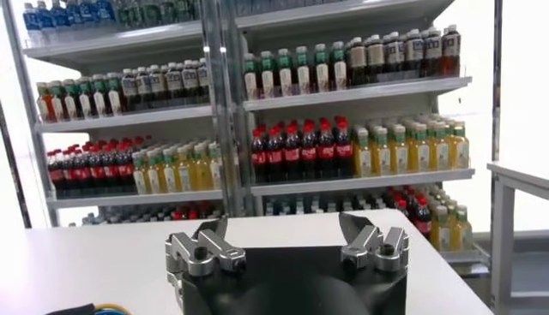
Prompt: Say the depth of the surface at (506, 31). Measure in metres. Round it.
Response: 1.34 m

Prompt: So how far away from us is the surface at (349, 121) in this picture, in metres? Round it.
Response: 1.43 m

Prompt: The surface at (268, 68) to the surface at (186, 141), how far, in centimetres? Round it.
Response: 55 cm

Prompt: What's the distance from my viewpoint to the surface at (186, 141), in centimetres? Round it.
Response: 141 cm

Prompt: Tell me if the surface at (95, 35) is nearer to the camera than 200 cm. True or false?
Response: true

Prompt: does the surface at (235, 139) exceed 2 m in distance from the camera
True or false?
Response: false

